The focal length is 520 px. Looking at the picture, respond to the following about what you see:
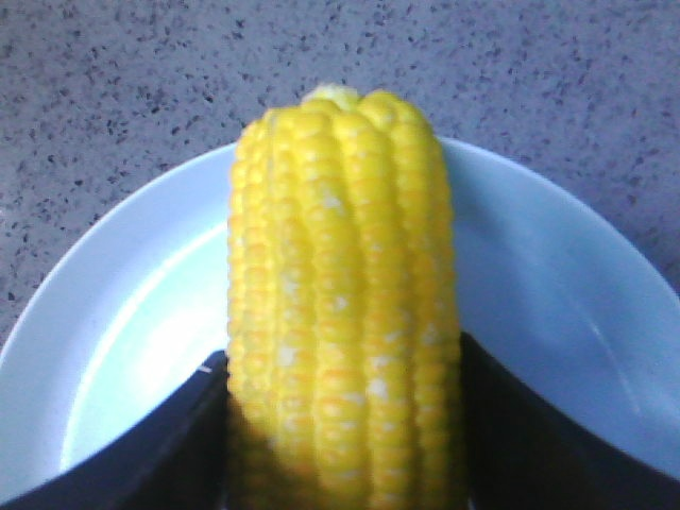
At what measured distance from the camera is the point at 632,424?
129 mm

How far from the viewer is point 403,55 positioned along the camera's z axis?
16.7 centimetres

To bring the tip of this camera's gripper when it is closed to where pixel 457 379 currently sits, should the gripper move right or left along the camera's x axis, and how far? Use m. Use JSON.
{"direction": "right", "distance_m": 0.020}

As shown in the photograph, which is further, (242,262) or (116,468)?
(242,262)

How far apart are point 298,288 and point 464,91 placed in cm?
9.9

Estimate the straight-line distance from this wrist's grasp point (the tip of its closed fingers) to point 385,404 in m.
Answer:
0.03

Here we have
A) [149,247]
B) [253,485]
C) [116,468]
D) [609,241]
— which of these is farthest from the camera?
[149,247]

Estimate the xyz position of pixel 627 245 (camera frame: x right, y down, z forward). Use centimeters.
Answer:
(6.8, 0.1, 12.4)

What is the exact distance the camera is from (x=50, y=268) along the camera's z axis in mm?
167

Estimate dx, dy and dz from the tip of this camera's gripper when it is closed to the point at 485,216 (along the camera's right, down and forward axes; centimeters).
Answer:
(3.6, -3.9, 2.2)

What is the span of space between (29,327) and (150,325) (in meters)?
0.03

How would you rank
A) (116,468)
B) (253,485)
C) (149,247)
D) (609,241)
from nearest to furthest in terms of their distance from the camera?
(116,468), (253,485), (609,241), (149,247)

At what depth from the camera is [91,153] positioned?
174 mm

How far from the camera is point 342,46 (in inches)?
6.72

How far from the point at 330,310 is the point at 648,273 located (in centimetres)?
8.0

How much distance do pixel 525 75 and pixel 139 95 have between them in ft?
0.41

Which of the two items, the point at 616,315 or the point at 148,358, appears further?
the point at 148,358

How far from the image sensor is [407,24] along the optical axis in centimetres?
16.9

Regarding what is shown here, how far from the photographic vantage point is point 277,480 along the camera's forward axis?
0.289 ft

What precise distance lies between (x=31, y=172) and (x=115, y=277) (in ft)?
0.18

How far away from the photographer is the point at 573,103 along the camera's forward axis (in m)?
0.16

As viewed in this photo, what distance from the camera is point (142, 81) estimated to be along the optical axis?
0.582ft

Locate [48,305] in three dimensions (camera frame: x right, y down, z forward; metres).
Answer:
(-0.078, 0.017, 0.143)

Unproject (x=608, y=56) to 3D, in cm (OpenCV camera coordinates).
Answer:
(8.2, -5.6, 15.9)

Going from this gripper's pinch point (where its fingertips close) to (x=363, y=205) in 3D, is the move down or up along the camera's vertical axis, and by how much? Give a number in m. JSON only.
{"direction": "up", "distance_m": 0.039}

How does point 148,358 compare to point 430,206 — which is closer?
point 430,206
